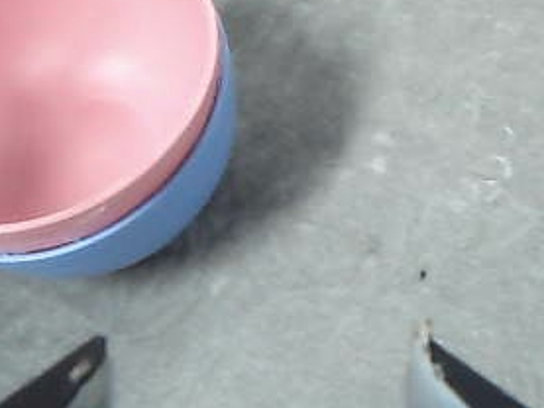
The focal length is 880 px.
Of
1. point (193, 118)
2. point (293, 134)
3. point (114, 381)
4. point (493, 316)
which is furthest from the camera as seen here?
point (293, 134)

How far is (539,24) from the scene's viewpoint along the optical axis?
1.303ft

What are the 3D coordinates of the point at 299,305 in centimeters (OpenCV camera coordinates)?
(1.1, 4.2, 36.5)

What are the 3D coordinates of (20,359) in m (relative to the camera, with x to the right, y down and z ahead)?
(-0.110, 0.068, 0.387)

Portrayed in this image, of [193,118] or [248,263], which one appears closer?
[193,118]

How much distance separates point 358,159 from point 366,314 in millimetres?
72

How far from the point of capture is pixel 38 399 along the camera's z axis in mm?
106

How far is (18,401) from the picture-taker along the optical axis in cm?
10.5

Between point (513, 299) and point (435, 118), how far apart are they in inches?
3.52

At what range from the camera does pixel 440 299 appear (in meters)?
0.351

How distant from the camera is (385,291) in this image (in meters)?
0.358

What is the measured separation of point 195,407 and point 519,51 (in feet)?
0.683

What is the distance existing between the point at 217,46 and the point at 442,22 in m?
0.132

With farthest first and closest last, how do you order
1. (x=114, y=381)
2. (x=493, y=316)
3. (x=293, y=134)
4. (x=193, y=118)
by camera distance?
(x=293, y=134) → (x=114, y=381) → (x=493, y=316) → (x=193, y=118)

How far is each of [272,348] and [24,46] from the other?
0.595 ft

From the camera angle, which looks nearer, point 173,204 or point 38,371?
point 173,204

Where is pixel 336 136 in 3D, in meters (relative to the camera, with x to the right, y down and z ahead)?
(0.029, -0.031, 0.397)

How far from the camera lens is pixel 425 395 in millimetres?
118

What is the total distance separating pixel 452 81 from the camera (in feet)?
1.296

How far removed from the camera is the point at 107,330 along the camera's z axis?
383mm

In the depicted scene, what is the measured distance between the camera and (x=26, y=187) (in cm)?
40.1

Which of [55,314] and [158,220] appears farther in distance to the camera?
[55,314]

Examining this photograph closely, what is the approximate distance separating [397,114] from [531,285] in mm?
97
